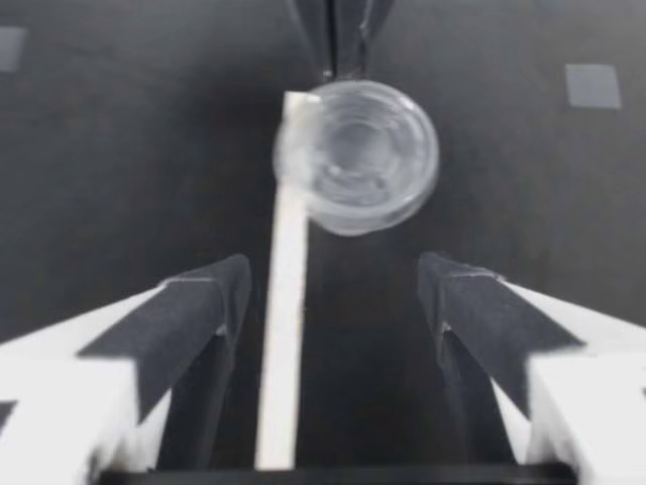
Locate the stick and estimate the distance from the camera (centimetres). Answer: (285, 303), 20.1 cm
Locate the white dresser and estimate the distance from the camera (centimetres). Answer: Not found.
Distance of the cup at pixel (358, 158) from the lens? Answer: 18.4 cm.
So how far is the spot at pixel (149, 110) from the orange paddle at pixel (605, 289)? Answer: Not visible.
